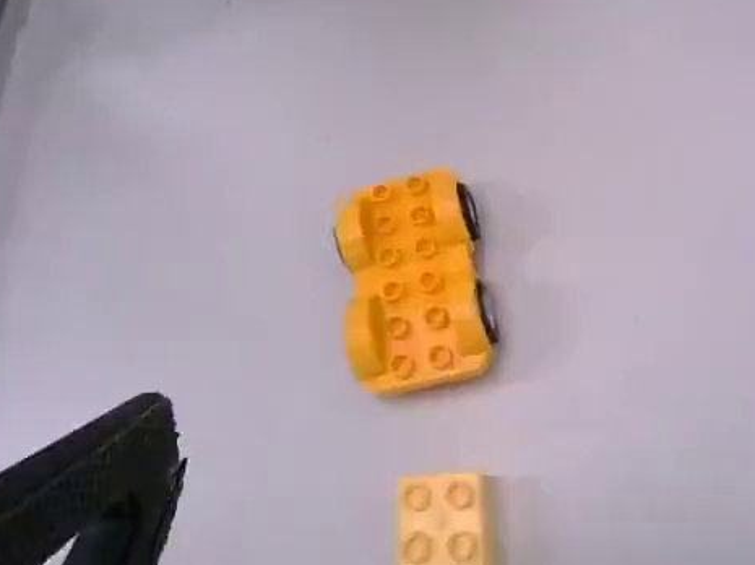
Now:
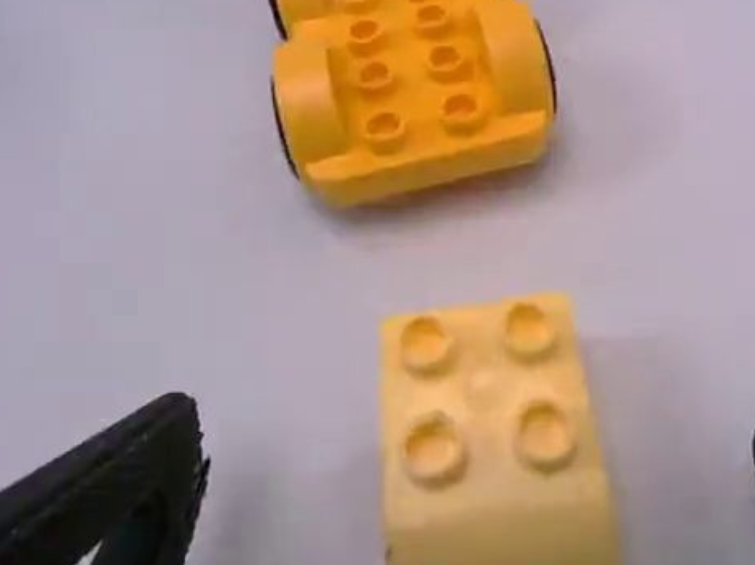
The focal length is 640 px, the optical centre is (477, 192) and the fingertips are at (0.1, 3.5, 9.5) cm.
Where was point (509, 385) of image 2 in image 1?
[450, 519]
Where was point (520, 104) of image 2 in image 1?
[471, 350]
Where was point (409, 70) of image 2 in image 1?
[416, 321]
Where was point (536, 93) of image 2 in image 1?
[480, 346]
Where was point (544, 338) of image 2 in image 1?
[465, 498]
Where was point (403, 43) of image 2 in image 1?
[413, 298]
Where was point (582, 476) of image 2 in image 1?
out of view
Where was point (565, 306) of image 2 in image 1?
[476, 482]
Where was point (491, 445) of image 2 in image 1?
[440, 547]
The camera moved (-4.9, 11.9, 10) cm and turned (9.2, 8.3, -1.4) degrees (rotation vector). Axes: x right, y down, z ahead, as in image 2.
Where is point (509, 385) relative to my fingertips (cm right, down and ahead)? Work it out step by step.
Same point in image 1: (450, 519)
Lens distortion: small
With the camera's turn undone = (450, 519) rotated by (-9.2, -8.3, 1.4) degrees = (337, 668)
Shift in y = 668 − 385 = 283 px
Pixels from centre = 668 − 192 = 476 px
Depth = (focal length × move down − pixels from centre × move ahead) / shift = (640 × 11.9 − 476 × 10) / 283 = (7616 − 4760) / 283 = 2856 / 283 = 10.1 cm
Right of the camera = (x − centre x) × depth / focal length = (509 − 477) × 10.1 / 640 = 0.5 cm
Down from the camera = (y − centre y) × depth / focal length = (385 − 192) × 10.1 / 640 = 3.0 cm
From the fingertips = (right, down, depth) − fingertips = (0.5, 3.0, 10.1) − (0.1, 3.5, 9.5) = (0.4, -0.5, 0.6) cm
Between the fingers? maybe
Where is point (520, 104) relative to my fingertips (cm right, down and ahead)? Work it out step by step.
Same point in image 1: (471, 350)
Lens distortion: small
With the camera's turn undone = (471, 350) rotated by (-9.2, -8.3, 1.4) degrees = (369, 466)
Shift in y = 466 − 104 = 362 px
Pixels from centre = 466 − 192 = 274 px
Depth = (focal length × move down − pixels from centre × move ahead) / shift = (640 × 11.9 − 274 × 10) / 362 = (7616 − 2740) / 362 = 4876 / 362 = 13.5 cm
Right of the camera = (x − centre x) × depth / focal length = (520 − 477) × 13.5 / 640 = 0.9 cm
Down from the camera = (y − centre y) × depth / focal length = (104 − 192) × 13.5 / 640 = -1.9 cm
From the fingertips = (right, down, depth) − fingertips = (0.9, -1.9, 13.5) − (0.1, 3.5, 9.5) = (0.8, -5.4, 4.0) cm
Between the fingers? no
